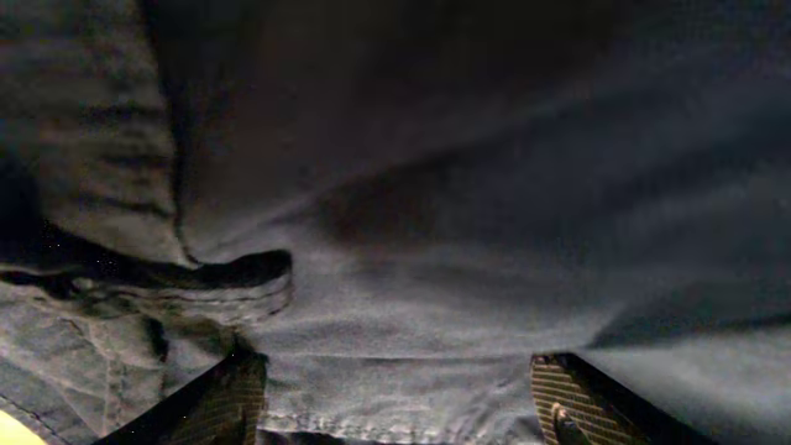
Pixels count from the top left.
Q: Which way and how far, horizontally and vertically, to line the fingers up with the fabric at (396, 308)?
A: 0.1 cm to the right and 2.0 cm up.
Q: Depth to the fabric at (396, 308), please.
A: Roughly 8.3 cm.
